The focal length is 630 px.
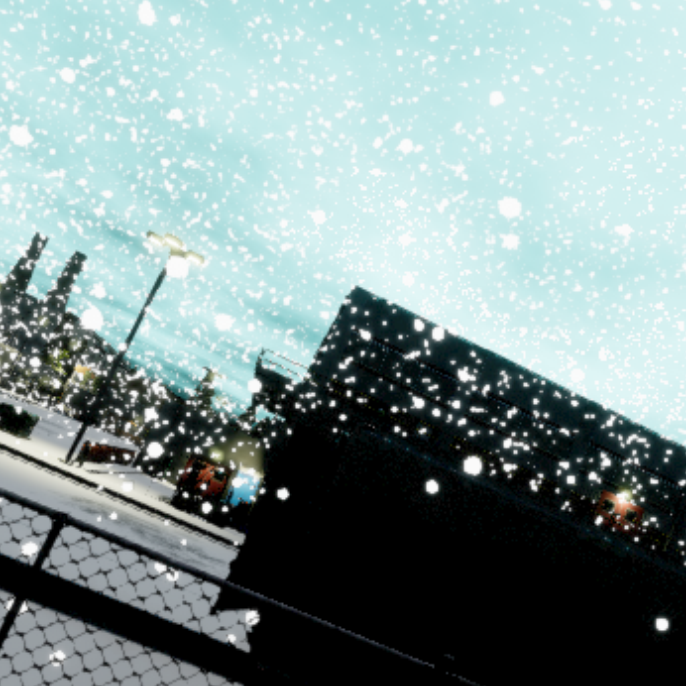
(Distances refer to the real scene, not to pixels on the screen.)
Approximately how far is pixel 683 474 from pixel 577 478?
7.18m

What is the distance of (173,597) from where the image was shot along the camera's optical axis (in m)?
10.8

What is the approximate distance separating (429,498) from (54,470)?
19.8 m

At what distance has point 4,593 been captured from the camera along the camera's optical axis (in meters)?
9.00

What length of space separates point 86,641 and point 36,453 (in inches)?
708

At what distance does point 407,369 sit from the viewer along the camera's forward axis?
3742 centimetres

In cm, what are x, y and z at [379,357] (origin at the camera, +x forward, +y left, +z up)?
(3731, -222, -120)

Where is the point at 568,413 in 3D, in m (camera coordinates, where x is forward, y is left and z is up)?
(38.18, -13.87, -4.61)

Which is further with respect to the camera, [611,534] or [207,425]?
[207,425]

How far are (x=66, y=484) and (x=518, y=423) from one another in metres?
25.9

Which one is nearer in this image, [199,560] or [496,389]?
[199,560]

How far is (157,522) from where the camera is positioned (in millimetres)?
21613

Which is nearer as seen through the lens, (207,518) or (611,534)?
(611,534)

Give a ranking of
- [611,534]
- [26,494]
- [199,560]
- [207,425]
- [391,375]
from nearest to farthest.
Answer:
[611,534] → [26,494] → [199,560] → [391,375] → [207,425]

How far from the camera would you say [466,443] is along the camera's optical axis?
3341 centimetres

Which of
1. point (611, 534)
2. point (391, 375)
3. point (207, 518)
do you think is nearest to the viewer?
point (611, 534)

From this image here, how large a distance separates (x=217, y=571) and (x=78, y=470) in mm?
10222

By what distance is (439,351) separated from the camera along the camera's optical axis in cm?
3779

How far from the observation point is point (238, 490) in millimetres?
40203

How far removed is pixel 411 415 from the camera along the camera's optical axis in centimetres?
3676

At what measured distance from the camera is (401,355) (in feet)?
123

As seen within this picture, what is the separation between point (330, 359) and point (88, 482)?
16594mm

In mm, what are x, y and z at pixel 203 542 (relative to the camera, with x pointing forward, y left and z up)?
(21521, 4819, -7075)
